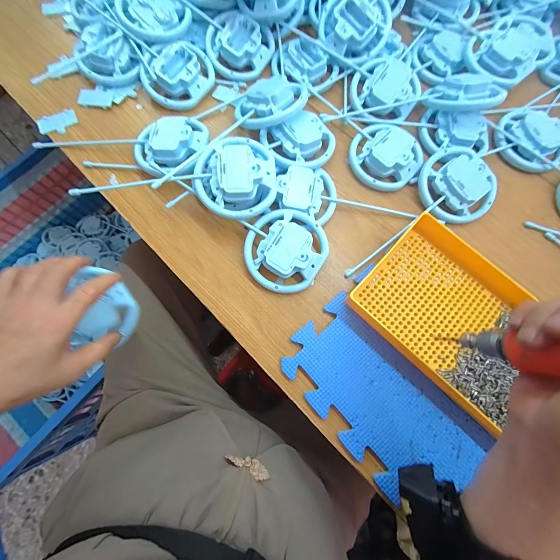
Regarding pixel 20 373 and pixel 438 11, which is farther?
pixel 438 11

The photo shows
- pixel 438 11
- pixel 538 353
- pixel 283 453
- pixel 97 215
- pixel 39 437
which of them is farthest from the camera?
pixel 97 215

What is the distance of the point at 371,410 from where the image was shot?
30.3 centimetres

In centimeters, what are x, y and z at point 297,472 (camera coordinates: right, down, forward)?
(2.2, 23.9, 33.1)

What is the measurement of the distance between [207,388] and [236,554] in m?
0.220

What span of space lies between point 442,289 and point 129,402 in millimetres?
454

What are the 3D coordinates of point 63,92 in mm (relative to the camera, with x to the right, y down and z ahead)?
(-333, -289, 412)

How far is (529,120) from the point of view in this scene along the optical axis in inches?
15.52

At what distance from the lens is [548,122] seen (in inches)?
15.40

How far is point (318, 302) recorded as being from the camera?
13.29 inches

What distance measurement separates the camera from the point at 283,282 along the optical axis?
0.342 m

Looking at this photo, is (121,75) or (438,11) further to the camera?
(438,11)

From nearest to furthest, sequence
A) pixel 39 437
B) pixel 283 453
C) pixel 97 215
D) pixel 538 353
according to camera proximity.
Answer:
pixel 538 353, pixel 283 453, pixel 39 437, pixel 97 215

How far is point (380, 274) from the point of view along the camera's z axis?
33.3 centimetres

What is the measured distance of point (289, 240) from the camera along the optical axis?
1.046 feet

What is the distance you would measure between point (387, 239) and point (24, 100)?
592 millimetres

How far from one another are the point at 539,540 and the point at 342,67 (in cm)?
56.8

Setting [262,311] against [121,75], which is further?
[121,75]

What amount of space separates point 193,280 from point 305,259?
0.471 ft

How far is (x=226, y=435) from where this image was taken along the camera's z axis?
32.0 cm

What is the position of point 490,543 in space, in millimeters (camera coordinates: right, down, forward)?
(152, 190, 193)

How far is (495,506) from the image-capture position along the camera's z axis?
19.3 cm

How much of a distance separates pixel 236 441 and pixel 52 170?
0.996m
